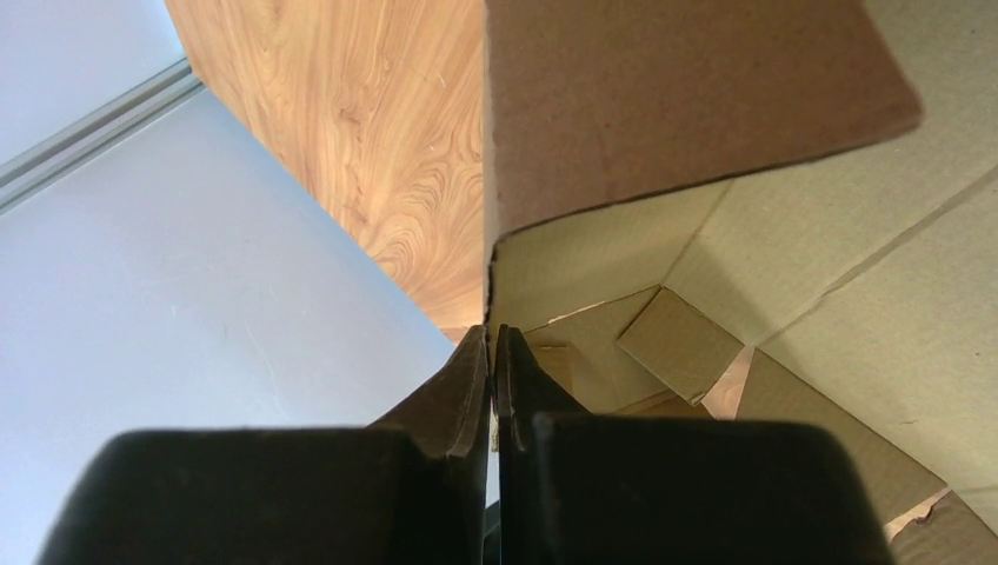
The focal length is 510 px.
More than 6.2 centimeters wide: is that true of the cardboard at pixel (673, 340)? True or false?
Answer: False.
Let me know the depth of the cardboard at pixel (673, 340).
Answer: 22.9 centimeters.
